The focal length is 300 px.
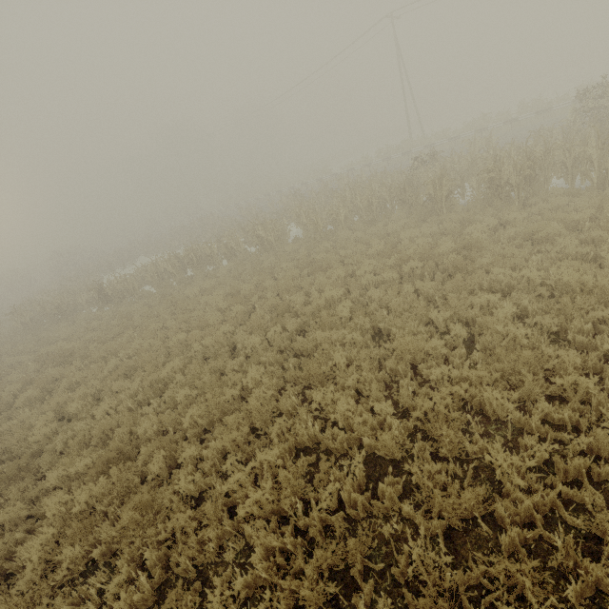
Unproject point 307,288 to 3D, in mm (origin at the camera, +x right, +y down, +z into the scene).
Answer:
(117, -553, 10727)

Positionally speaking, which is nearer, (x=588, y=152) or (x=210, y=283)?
(x=588, y=152)

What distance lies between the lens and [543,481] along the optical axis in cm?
385

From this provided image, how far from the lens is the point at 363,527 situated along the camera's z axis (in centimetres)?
409

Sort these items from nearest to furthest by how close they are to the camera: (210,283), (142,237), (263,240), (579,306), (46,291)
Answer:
(579,306)
(210,283)
(263,240)
(46,291)
(142,237)

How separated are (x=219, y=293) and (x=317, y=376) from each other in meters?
7.64

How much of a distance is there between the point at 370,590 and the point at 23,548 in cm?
575

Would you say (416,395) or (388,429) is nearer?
(388,429)

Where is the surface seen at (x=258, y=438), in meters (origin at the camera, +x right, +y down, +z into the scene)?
(-0.92, 2.65, 6.04)

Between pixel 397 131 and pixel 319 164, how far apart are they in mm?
20406

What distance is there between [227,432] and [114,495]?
2.27 metres

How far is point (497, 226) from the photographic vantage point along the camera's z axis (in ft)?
33.6

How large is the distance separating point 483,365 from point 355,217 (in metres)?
13.3

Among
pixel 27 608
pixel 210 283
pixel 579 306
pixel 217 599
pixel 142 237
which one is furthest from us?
pixel 142 237

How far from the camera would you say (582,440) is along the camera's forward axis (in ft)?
12.4

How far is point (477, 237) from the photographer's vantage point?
8922 mm

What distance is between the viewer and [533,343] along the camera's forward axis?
215 inches

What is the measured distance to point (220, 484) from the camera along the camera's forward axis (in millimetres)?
5203

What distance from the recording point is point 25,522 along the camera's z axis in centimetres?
612

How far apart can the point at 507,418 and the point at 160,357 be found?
9765 mm

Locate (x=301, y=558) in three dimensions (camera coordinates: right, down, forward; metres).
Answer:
(-0.04, 3.18, 3.82)

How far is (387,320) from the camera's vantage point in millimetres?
7414

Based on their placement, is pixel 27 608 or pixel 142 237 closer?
pixel 27 608
